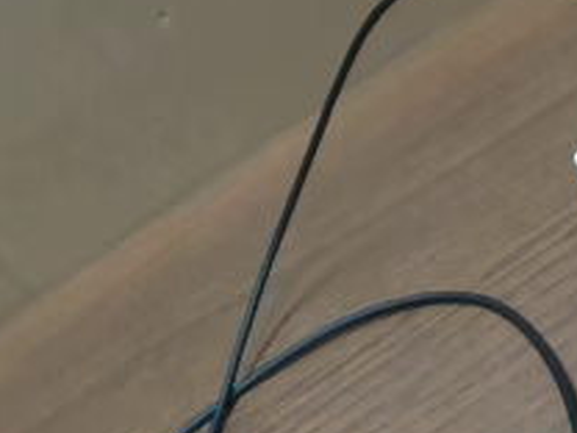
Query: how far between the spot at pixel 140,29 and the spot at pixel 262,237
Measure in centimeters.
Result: approx 17.0 centimeters
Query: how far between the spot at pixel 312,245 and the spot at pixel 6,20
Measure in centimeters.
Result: approx 25.6 centimeters
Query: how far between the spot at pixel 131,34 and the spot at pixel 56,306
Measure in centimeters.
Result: approx 19.5 centimeters
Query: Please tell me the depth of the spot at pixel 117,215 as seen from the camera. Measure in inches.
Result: Approximately 25.3 inches.
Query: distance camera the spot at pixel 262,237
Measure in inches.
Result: It's roughly 21.1 inches from the lens.
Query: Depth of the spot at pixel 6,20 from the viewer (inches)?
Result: Close to 22.6 inches.
